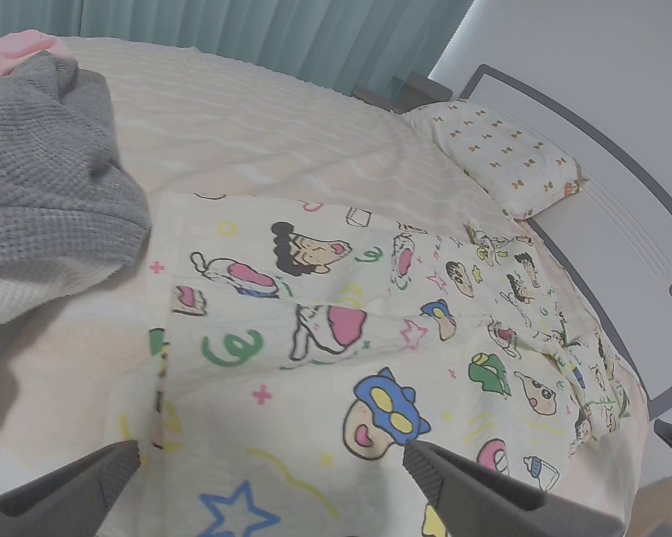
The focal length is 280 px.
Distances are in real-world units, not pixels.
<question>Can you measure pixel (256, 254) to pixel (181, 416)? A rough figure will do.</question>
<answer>4 inches.</answer>
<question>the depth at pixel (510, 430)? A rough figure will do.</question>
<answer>7 inches.</answer>
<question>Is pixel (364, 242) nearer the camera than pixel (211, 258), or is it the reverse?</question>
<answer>Pixel (211, 258).</answer>
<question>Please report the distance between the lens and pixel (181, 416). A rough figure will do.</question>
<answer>3 inches.</answer>
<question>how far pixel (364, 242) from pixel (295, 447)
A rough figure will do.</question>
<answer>6 inches.</answer>
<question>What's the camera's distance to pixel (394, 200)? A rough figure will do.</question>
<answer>14 inches.</answer>
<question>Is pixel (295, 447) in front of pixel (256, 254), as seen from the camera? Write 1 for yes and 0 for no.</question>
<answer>1</answer>
